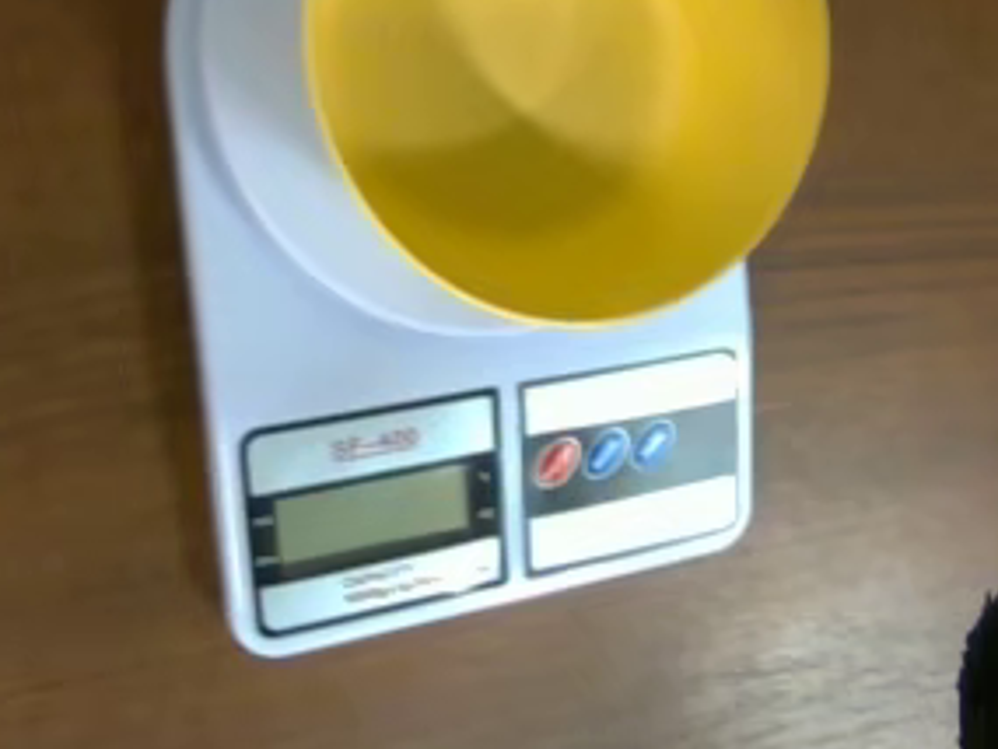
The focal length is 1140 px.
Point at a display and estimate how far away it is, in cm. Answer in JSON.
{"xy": [397, 509], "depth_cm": 29.4}
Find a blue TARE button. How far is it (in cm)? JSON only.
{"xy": [607, 456], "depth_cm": 31.4}
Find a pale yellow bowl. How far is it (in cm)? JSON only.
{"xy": [569, 5], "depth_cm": 28.1}
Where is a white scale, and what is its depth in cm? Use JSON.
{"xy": [467, 463], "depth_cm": 29.9}
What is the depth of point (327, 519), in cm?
28.8
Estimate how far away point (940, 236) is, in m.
0.374
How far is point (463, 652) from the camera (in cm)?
32.1
